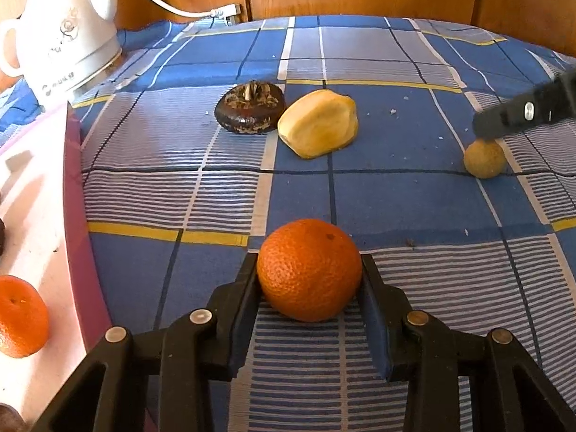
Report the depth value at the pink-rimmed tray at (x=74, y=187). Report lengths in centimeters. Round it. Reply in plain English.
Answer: The camera is separated from the pink-rimmed tray at (x=74, y=187) by 14 cm.
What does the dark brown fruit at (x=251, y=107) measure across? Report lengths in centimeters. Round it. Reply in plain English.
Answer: The width across the dark brown fruit at (x=251, y=107) works out to 5 cm.
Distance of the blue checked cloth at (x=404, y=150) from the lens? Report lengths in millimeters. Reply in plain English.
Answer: Relative to the camera, the blue checked cloth at (x=404, y=150) sits at a depth of 179 mm.
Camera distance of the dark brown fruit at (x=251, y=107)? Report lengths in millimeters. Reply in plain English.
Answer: In camera coordinates, the dark brown fruit at (x=251, y=107) has a depth of 178 mm.
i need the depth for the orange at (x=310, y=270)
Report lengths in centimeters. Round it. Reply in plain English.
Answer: The distance between the lens and the orange at (x=310, y=270) is 9 cm.
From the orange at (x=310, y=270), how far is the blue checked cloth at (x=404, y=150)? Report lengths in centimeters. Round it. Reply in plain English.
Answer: The direct distance between the orange at (x=310, y=270) and the blue checked cloth at (x=404, y=150) works out to 12 cm.
